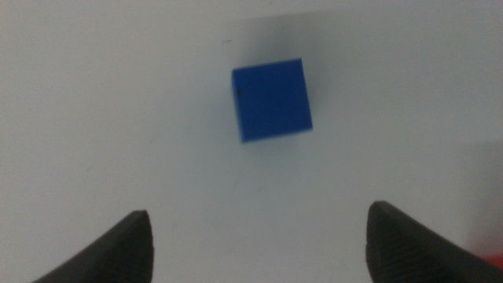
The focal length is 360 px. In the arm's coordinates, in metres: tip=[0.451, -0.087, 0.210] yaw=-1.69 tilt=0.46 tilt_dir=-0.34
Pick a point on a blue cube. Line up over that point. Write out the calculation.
Blue cube: pixel (269, 90)
Going straight down, the gripper lands at: (235, 197)
Gap right in the picture ≈ 0.025 m
Gap up in the picture ≈ 0.080 m
Picture right, in the arm's axes = (cos(yaw), sin(yaw)) = (cos(-1.69), sin(-1.69)) = (-0.119, -0.993)
Picture up, in the arm's axes = (-sin(yaw), cos(yaw)) = (0.993, -0.119)
Move = gap right × picture right + gap up × picture up = 0.025 × (-0.119, -0.993) + 0.080 × (0.993, -0.119) = (0.076, -0.034) m
Goal = tip + move = (0.451, -0.087) + (0.076, -0.034) = (0.527, -0.121) m
Distance to move = √(0.076² + (-0.034)²) = 0.083 m
Lined up before the move (within 0.02 m)? 0.083 ≥ 0.02, so no
